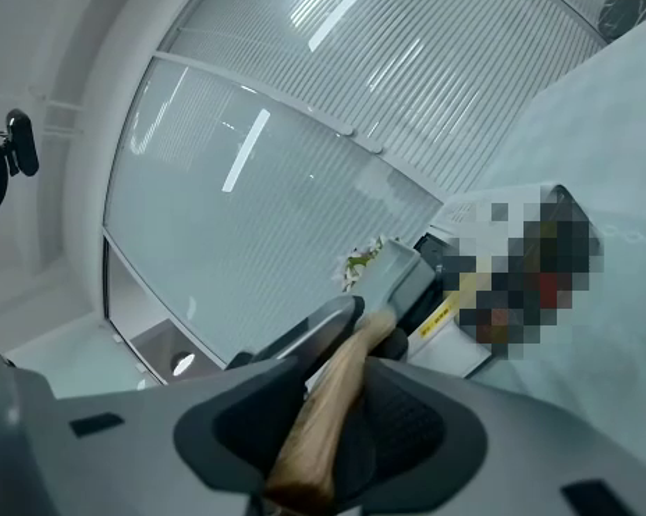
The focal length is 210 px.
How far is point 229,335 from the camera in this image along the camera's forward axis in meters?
0.868

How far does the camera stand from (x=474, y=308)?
132mm

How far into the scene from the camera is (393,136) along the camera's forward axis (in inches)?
20.89

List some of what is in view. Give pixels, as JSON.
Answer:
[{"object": "handle", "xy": [327, 409]}]

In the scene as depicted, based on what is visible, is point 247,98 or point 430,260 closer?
point 430,260

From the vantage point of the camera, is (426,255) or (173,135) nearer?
(426,255)

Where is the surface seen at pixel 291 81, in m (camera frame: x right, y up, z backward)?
(-0.105, 0.577, -0.565)

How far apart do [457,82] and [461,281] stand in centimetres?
66.2

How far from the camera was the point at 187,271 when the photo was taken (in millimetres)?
851

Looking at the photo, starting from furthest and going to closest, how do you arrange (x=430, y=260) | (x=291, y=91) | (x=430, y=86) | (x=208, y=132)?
(x=208, y=132)
(x=291, y=91)
(x=430, y=86)
(x=430, y=260)

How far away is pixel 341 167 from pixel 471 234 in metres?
0.477

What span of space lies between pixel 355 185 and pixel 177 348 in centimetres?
273.6

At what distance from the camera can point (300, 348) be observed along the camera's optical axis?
0.129m

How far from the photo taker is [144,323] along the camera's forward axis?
1731 mm

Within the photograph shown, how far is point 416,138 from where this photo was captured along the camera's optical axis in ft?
1.687

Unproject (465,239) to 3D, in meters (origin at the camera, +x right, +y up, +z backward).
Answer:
(0.148, 0.019, -0.192)

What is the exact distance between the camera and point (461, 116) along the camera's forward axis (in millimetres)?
463

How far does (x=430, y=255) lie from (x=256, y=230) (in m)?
0.585
